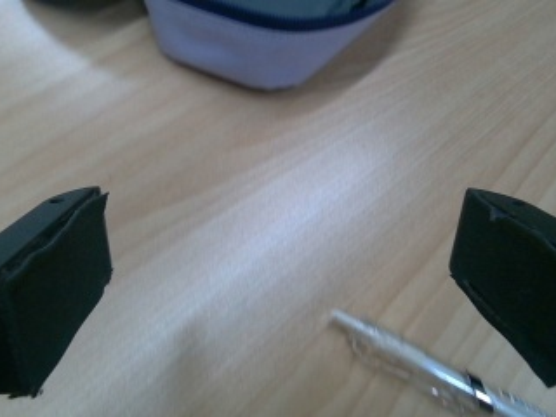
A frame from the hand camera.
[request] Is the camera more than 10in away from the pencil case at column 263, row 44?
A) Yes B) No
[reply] B) No
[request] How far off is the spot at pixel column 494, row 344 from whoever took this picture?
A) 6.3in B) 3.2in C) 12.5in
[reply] A) 6.3in
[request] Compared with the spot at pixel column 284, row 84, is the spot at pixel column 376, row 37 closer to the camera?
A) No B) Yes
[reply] A) No
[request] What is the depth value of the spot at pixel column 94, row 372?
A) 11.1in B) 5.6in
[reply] B) 5.6in
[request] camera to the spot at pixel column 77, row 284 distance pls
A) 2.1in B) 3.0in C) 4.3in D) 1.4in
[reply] B) 3.0in
